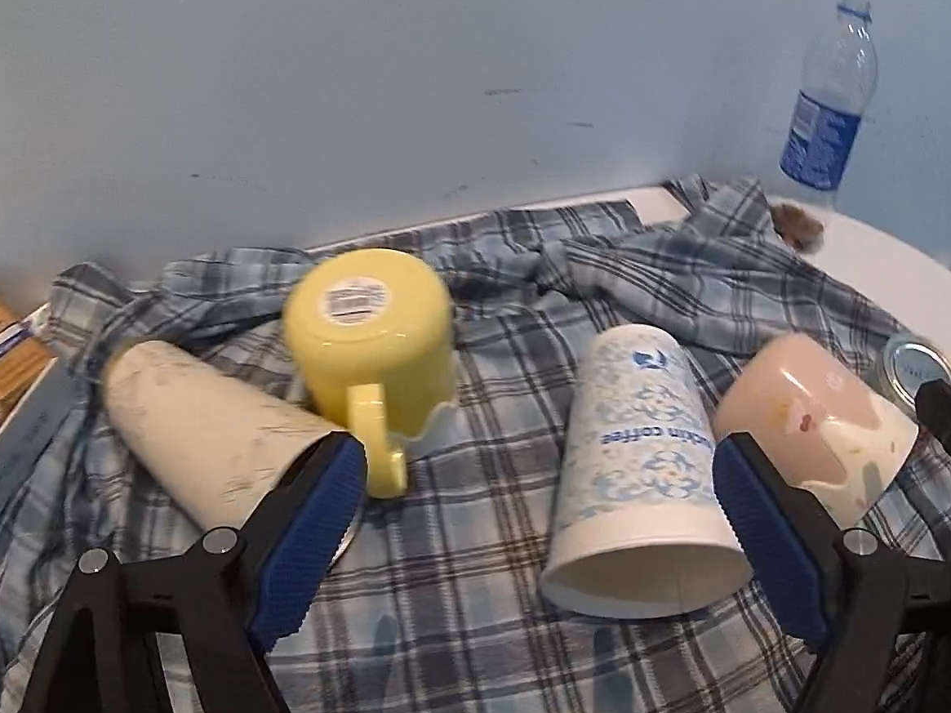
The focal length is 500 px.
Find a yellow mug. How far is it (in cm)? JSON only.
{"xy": [374, 338], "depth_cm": 21.4}
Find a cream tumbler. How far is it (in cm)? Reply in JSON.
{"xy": [215, 444], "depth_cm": 17.6}
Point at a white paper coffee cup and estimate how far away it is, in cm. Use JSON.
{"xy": [643, 477], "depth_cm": 18.0}
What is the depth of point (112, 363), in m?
0.21
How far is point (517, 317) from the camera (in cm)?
33.5
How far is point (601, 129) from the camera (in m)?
0.44
